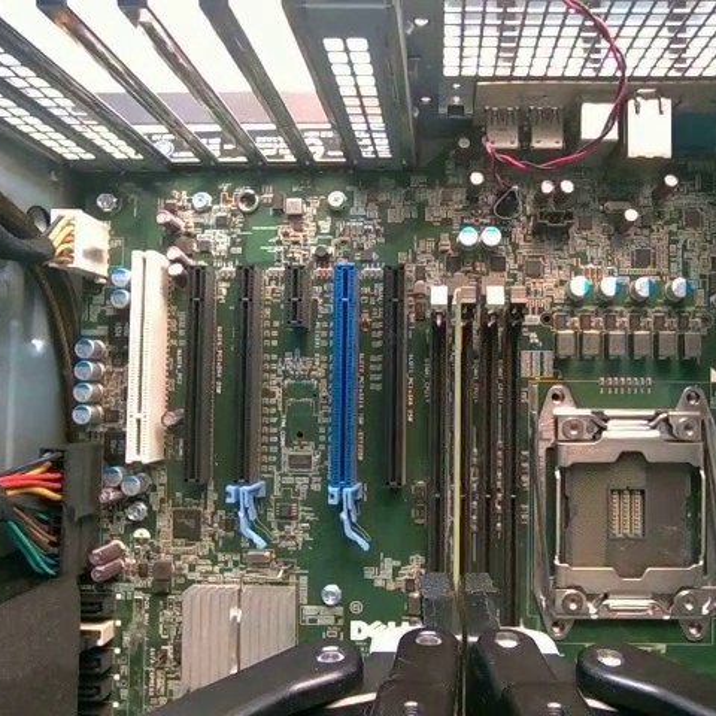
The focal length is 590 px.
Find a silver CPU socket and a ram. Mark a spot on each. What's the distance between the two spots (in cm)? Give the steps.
Silver CPU socket: at (631, 509), depth: about 24.0 cm
Ram: at (455, 448), depth: about 23.9 cm
Difference in the image plane: about 7.7 cm
Depth difference = 24.0 - 23.9 = 0.1 cm
Distance = sqrt(difference in the image plane^2 + depth difference^2) = sqrt(7.7^2 + 0.1^2) = 7.7 cm
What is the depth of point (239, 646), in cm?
23.6
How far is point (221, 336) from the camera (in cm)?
24.9
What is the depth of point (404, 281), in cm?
24.1
